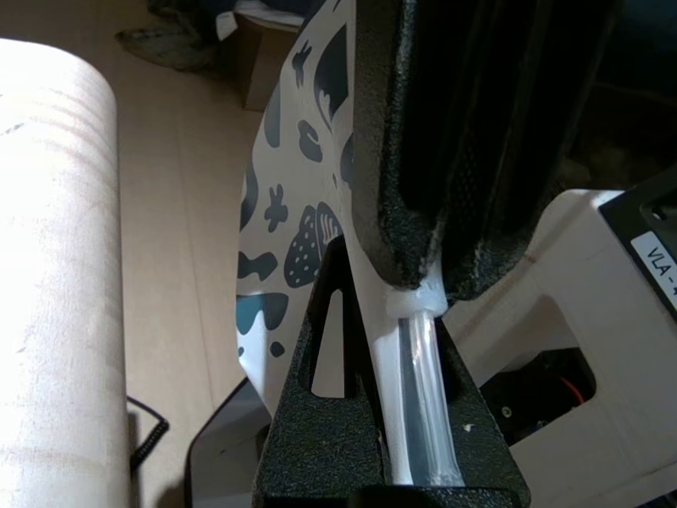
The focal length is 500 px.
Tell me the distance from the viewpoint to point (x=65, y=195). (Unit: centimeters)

21.1 centimeters

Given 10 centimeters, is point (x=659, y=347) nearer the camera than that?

no

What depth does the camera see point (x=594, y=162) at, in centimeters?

193.1 centimeters

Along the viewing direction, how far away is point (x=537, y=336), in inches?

12.8 inches

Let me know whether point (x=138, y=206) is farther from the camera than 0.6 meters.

yes

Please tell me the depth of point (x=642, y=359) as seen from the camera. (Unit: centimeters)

23.1 centimeters

